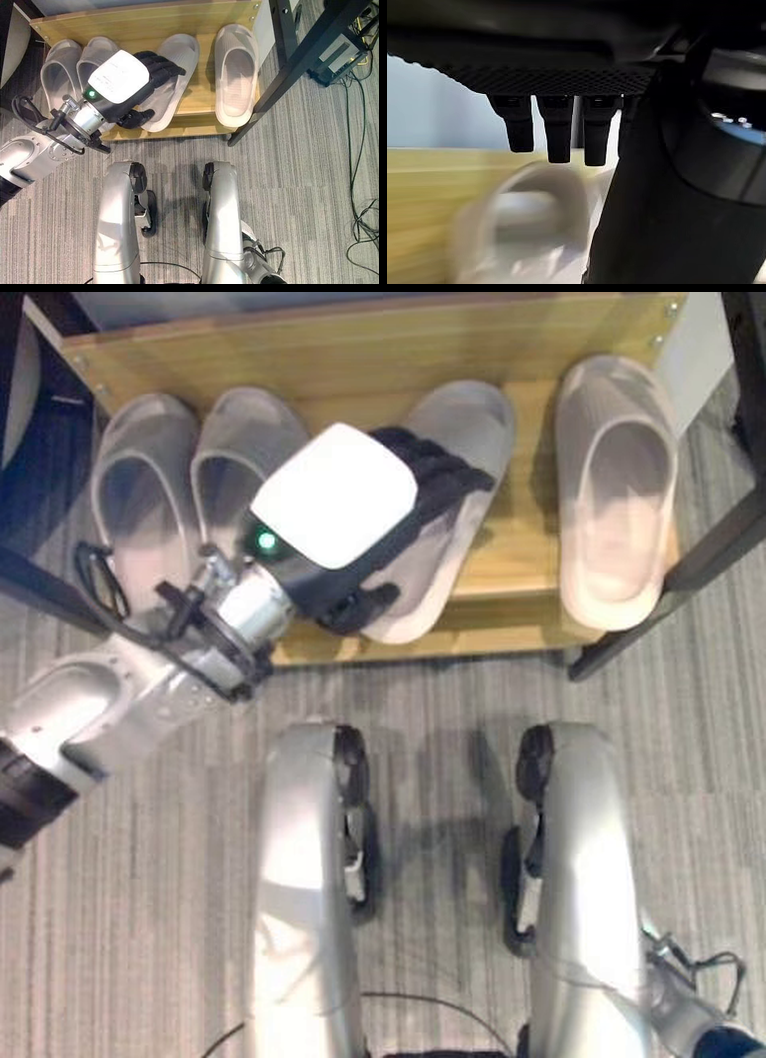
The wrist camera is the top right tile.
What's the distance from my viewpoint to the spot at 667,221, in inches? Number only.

2.5

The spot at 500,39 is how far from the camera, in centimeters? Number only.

6.0

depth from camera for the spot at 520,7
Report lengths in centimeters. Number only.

5.4

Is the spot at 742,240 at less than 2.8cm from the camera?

No.

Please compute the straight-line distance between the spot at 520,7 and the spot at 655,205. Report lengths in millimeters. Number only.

47

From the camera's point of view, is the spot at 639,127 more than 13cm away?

No.

